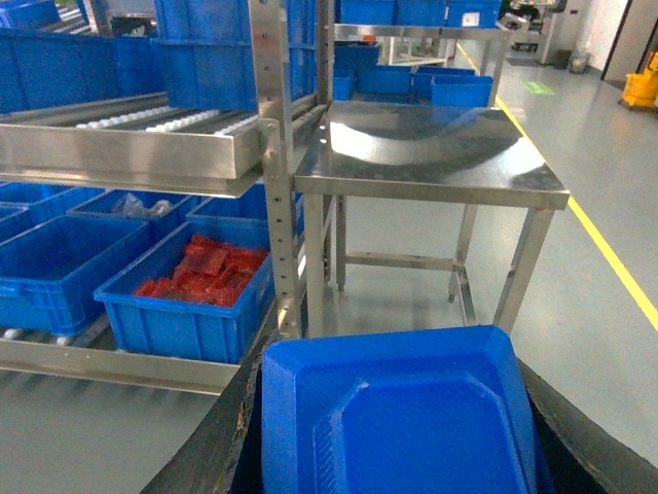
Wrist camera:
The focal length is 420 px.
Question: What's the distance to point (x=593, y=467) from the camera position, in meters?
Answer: 0.065 meters

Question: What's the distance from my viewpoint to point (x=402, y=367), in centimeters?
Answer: 6.9 centimeters

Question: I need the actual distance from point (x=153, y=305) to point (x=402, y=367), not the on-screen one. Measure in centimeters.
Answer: 96.6 centimeters

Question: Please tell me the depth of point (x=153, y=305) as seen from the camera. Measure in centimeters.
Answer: 93.2 centimeters

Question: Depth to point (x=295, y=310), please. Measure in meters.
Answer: 1.019 meters

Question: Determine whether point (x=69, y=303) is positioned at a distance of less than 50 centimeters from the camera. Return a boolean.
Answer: false

